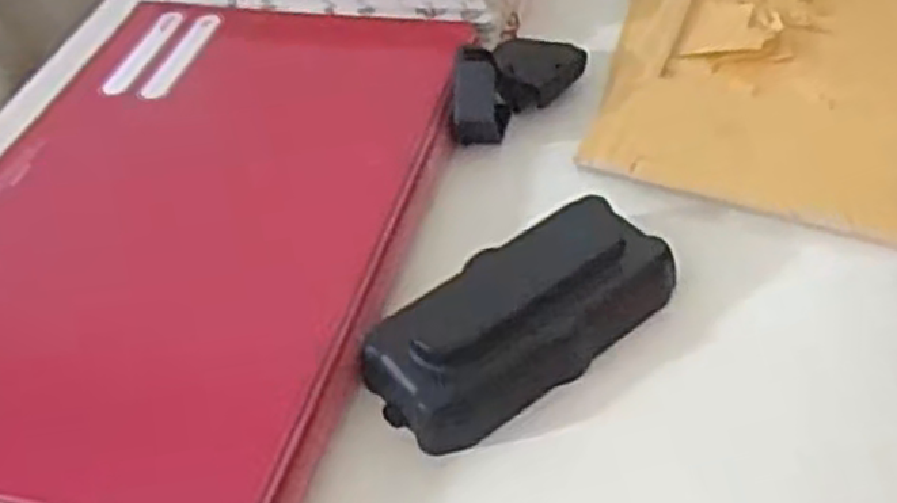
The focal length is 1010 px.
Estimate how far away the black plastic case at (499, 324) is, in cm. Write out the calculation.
Edge pixels: (383, 417), (659, 237)
Physical span ≈ 11.0 cm
Span in the image = sqrt((659 - 383)^2 + (417 - 237)^2) = 330 px
Depth = focal length * physical span / span in the image = 1010 * 11.0 / 330 = 33.7 cm
